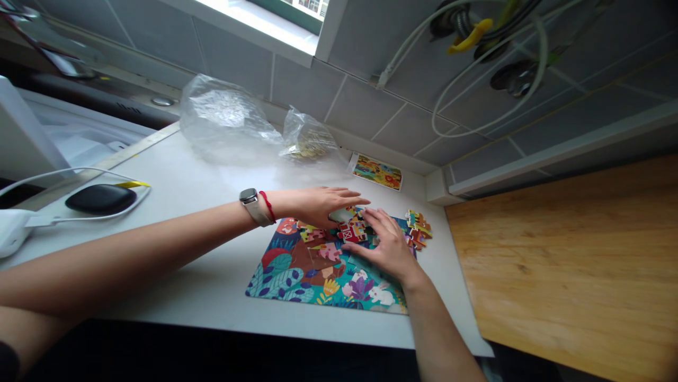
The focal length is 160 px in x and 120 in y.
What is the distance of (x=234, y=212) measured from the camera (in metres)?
0.195

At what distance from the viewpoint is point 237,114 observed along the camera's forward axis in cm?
31.8

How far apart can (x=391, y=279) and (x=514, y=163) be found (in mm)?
416

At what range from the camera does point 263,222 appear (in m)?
0.205

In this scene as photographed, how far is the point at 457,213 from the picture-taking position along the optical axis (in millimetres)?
466

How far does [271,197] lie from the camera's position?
0.725 feet

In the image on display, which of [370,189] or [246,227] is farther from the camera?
[370,189]

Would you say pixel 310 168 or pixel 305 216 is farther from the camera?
pixel 310 168

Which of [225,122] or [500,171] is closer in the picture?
[225,122]

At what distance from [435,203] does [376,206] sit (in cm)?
21.3

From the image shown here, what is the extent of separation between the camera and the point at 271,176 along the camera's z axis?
0.366 meters

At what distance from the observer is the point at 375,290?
0.295m

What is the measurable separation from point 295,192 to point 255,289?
0.197 meters

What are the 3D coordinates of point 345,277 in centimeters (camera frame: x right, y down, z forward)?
(2.1, 21.5, 29.2)

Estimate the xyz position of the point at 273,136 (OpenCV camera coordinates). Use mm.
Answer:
(-131, -142, 356)

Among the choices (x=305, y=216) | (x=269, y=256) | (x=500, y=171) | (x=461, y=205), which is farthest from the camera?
(x=461, y=205)

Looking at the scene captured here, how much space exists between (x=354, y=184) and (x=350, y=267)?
0.245 m

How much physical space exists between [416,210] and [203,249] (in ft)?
1.512

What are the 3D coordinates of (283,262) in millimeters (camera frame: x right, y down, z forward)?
(-84, 168, 272)

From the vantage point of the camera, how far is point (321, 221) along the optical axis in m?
0.256

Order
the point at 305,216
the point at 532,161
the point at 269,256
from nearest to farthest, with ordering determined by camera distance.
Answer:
the point at 305,216, the point at 269,256, the point at 532,161

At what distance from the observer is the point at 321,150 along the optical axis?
0.440 m

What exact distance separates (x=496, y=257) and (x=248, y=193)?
0.509m
